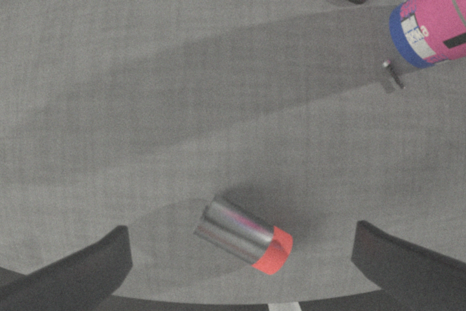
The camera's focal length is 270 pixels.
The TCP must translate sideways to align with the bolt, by 3.9 inches to the right.
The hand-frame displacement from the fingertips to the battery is 0.0 inches to the left, 0.0 inches up and 0.7 inches forward.
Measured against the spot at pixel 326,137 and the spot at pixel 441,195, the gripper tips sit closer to the spot at pixel 326,137.
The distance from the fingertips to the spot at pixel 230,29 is 4.8 inches.
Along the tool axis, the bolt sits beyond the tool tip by 1.5 inches.
